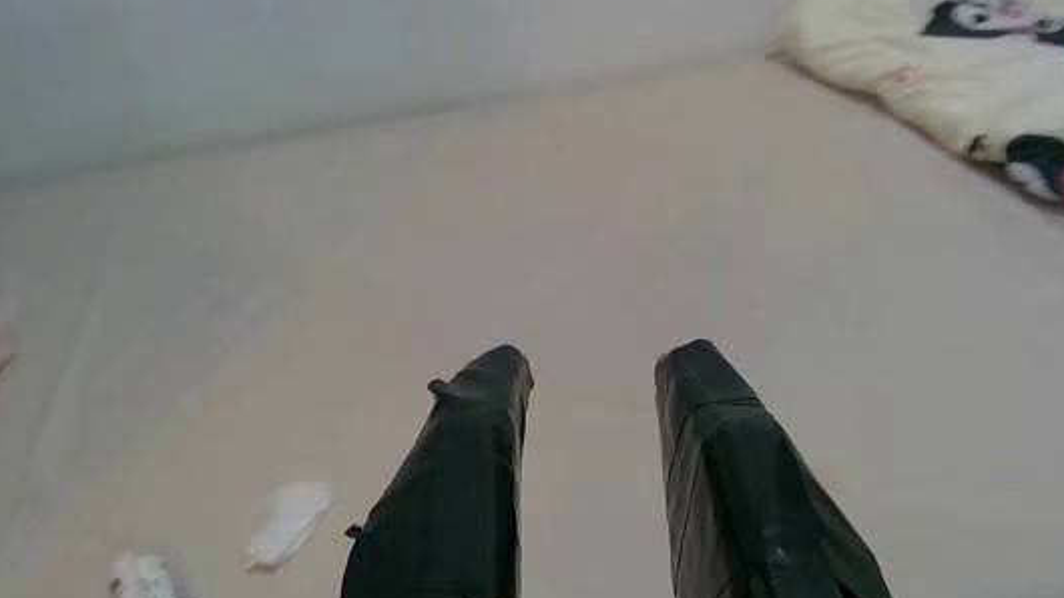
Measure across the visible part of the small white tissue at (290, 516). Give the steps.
Physical size ≈ 6.8 cm
Edges: (258, 568), (312, 483)
Size in the image = √((312 − 258)² + (568 − 483)²) = 101 px
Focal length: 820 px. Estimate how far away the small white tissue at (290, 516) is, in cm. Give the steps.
Distance = focal length × physical size ÷ size in the image = 820 × 6.8 ÷ 101 = 55.2 cm
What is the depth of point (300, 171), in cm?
99.2
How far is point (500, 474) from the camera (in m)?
0.07
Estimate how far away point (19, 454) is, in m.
0.66
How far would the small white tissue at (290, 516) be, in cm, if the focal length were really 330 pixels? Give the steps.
Distance = focal length × physical size ÷ size in the image = 330 × 6.8 ÷ 101 = 22.2 cm
